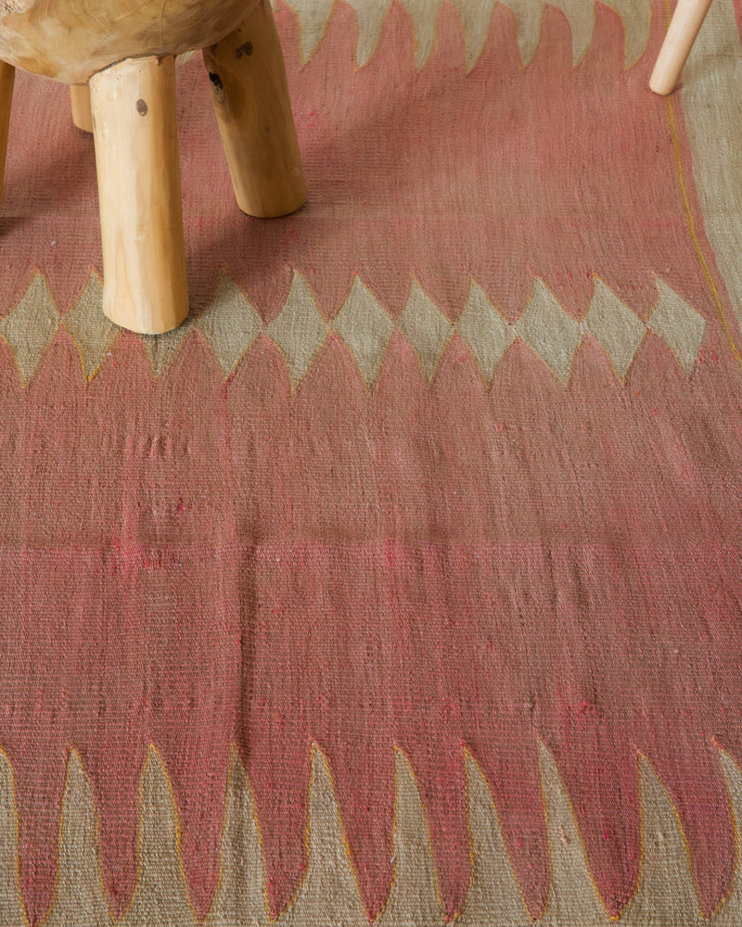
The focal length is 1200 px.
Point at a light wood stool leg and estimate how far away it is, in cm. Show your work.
Location: (140, 195)
Endpoints: (132, 58), (148, 331)
Apparent size = sqrt((148 - 132)**2 + (331 - 58)**2) = 273 px
Real size ~ 23.0 cm
Depth = focal length * real size / apparent size = 1200 * 23.0 / 273 = 101.1 cm
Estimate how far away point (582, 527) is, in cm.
99.3
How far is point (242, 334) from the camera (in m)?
1.09
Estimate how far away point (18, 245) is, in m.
1.14
